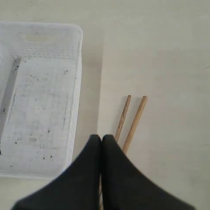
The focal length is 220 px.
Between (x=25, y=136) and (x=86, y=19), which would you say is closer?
(x=25, y=136)

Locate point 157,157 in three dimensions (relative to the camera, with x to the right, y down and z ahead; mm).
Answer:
(81, 80, 340)

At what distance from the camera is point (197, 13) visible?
0.44 metres

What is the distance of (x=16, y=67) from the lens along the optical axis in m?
0.39

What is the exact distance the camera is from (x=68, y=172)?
0.08 m

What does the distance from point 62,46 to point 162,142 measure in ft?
0.74

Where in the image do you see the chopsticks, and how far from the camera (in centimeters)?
(135, 123), 35.4 centimeters

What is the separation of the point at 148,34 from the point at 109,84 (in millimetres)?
133

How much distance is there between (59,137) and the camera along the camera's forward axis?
1.135ft

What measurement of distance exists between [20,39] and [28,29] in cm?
3.1

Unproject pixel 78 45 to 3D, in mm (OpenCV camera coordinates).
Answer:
(-43, -95, 340)

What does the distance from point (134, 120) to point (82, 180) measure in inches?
11.40

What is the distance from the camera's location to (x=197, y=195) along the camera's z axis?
323mm

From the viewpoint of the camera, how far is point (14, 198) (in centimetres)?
31.9

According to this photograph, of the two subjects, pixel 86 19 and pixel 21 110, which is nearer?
pixel 21 110

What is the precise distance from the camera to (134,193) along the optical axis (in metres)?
0.07

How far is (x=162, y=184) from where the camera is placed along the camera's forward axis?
0.33m

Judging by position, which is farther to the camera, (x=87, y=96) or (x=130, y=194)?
(x=87, y=96)
